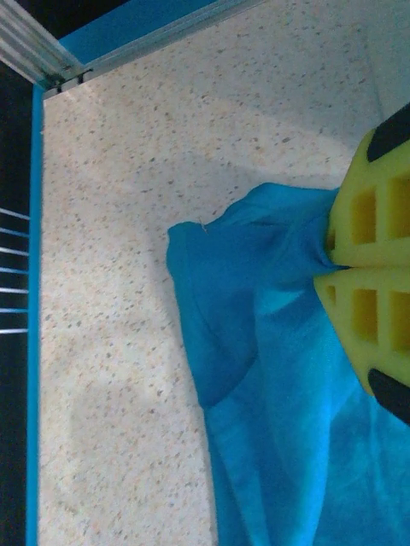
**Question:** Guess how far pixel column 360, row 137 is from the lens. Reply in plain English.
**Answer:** The photo places pixel column 360, row 137 at a depth of 8.0 inches.

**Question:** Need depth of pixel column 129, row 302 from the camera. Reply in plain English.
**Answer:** Measured from the camera, pixel column 129, row 302 is 10.1 inches away.

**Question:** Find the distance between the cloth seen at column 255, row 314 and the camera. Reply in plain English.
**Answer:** The range from the camera to the cloth seen at column 255, row 314 is 7.4 inches.

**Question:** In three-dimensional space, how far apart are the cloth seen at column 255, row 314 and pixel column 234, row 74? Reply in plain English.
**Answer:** The direct distance between the cloth seen at column 255, row 314 and pixel column 234, row 74 works out to 7.1 inches.

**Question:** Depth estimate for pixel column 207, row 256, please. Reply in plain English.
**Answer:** The range from the camera to pixel column 207, row 256 is 8.4 inches.

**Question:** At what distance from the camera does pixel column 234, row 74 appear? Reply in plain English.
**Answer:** Along the camera's viewing axis, pixel column 234, row 74 is 9.7 inches out.

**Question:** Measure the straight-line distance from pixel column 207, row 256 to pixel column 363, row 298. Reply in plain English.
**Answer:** The real-world distance between pixel column 207, row 256 and pixel column 363, row 298 is approximately 5.8 inches.

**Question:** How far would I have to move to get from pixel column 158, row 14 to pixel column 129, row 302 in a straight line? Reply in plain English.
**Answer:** The estimated distance from pixel column 129, row 302 to pixel column 158, row 14 is 10.5 inches.

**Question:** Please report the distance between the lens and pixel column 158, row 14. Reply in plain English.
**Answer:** The z-distance from the camera to pixel column 158, row 14 is 12.1 inches.

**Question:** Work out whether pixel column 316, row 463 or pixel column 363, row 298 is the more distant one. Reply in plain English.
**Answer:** Looking at pixel column 316, row 463 and pixel column 363, row 298, the one further back is pixel column 316, row 463.

